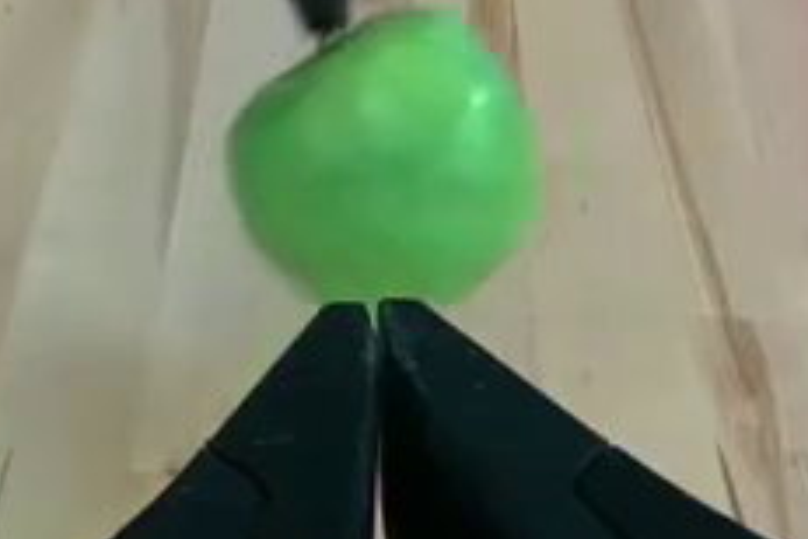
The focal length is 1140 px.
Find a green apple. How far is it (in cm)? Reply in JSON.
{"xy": [383, 138], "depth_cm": 27.7}
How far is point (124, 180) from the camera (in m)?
0.406
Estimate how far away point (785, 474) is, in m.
0.338
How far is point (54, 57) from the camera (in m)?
0.452
